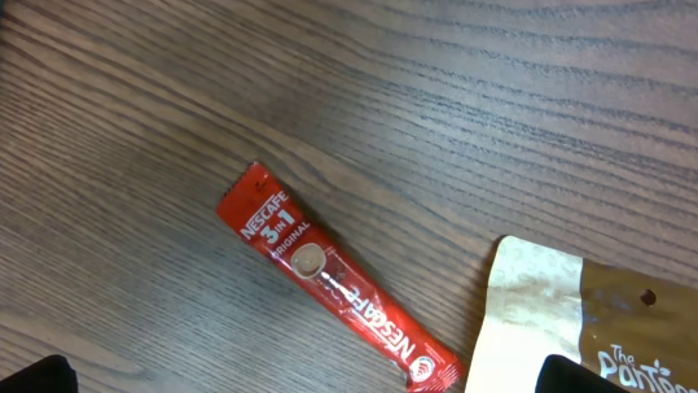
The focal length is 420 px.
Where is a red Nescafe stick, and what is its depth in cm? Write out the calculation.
Pixel: (259, 212)
Edge pixels: (234, 184), (443, 390)
Size in the image = sqrt((443 - 234)^2 + (390 - 184)^2) = 293 px
Physical size: about 15.5 cm
Depth = focal length * physical size / size in the image = 420 * 15.5 / 293 = 22.2 cm
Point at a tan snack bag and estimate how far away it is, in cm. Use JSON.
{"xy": [604, 315], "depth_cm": 20.3}
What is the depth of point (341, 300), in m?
0.214
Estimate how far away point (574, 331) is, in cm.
19.7
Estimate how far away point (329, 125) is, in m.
0.203
